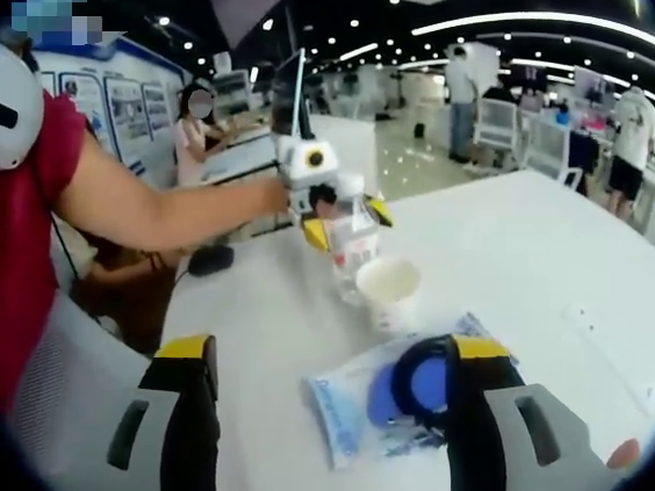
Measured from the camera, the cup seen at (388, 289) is 247mm away.
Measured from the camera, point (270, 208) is 399mm away.
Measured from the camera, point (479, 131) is 1982mm away.
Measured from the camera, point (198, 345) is 95mm away.
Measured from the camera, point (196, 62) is 3297mm away.
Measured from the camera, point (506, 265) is 339mm away.
